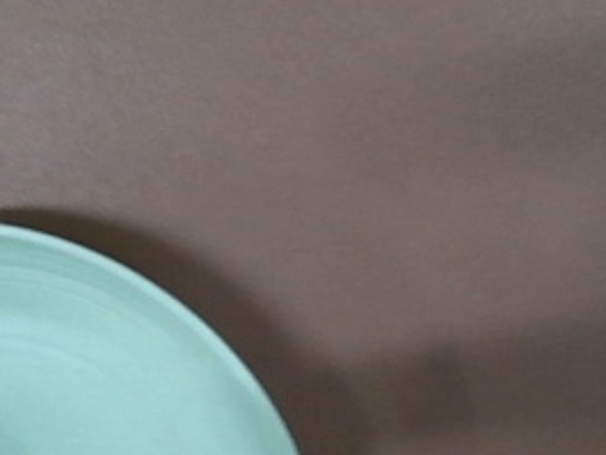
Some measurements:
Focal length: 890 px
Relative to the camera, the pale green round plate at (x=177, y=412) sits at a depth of 10 inches.
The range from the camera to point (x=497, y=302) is 10 inches.
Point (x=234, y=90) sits 10 inches from the camera.
